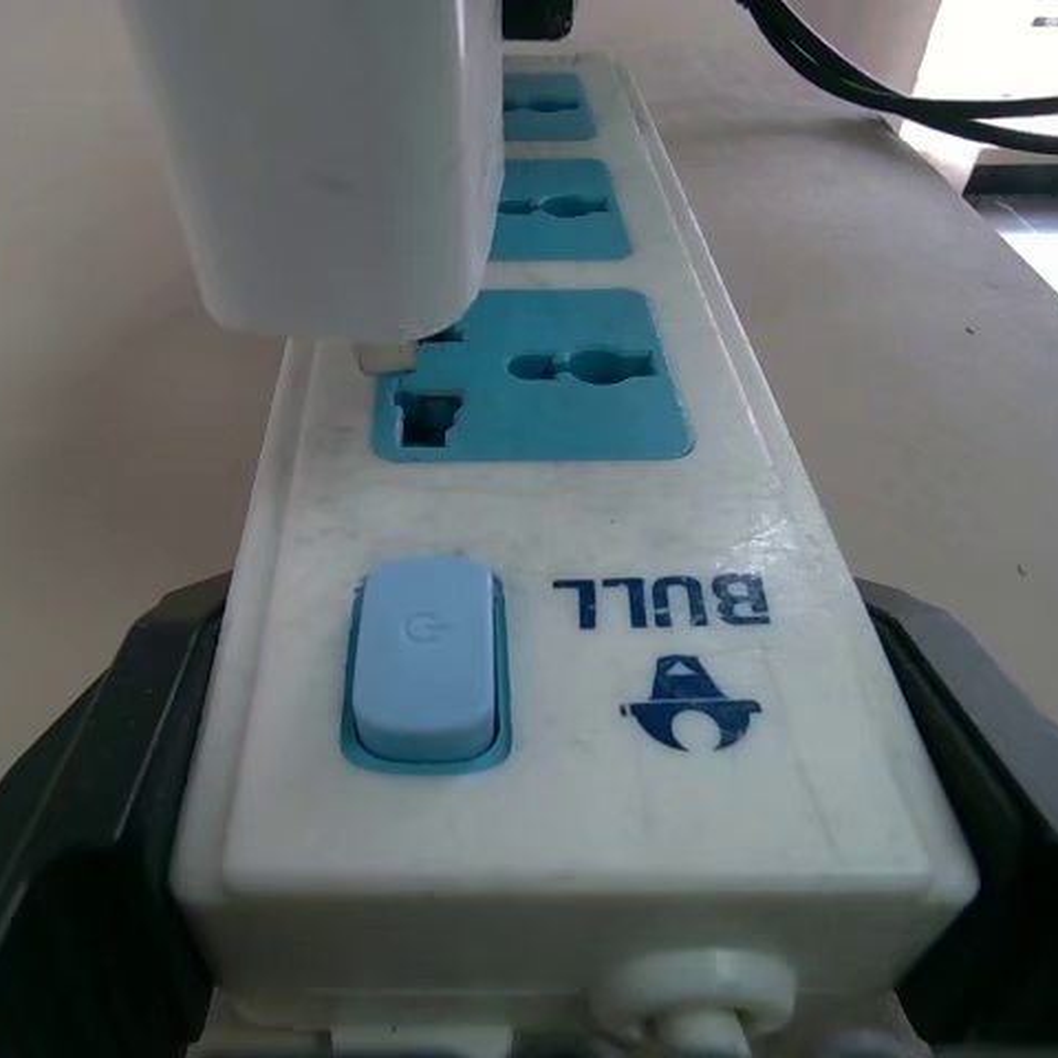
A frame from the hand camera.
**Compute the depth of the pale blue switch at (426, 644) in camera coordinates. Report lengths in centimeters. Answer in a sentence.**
The pale blue switch at (426, 644) appears at a camera distance of 6.6 centimeters.

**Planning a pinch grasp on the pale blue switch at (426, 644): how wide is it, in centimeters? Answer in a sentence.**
From the image, the width of the pale blue switch at (426, 644) is estimated at 1.1 centimeters.

